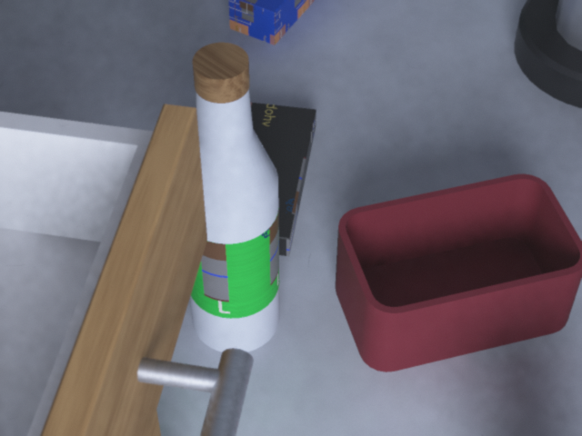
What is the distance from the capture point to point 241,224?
644mm

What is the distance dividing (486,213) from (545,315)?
0.087 m

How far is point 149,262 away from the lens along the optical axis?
353mm

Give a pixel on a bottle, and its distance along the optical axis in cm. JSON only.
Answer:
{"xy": [234, 209], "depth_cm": 63.5}

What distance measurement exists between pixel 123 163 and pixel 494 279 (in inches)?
17.00

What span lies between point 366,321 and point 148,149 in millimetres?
353

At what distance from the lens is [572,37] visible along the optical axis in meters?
0.892

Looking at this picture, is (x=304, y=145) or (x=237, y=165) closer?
(x=237, y=165)

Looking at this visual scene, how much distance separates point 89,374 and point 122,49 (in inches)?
26.09

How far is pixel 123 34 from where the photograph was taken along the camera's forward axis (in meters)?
0.959

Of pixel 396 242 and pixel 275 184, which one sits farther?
pixel 396 242

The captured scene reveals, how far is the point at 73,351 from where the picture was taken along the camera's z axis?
322 millimetres

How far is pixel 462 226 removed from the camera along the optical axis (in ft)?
2.559

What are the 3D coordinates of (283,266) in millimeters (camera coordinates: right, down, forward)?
(-6, 35, 790)

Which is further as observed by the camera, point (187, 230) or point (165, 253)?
point (187, 230)

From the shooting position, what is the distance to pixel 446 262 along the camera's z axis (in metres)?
0.789

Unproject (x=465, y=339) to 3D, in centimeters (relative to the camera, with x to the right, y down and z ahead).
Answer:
(11.4, 8.0, 72.7)

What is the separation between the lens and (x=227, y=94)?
1.921 ft
